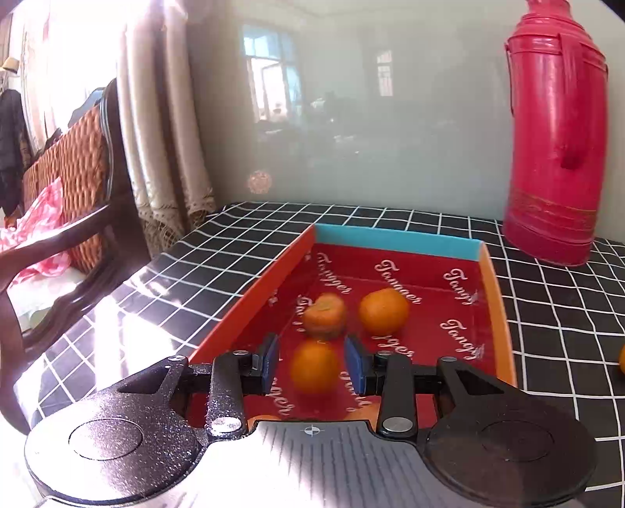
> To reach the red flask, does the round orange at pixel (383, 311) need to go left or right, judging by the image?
right
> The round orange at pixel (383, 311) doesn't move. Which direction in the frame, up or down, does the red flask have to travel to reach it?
down
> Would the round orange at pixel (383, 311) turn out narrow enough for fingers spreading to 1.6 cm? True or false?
False
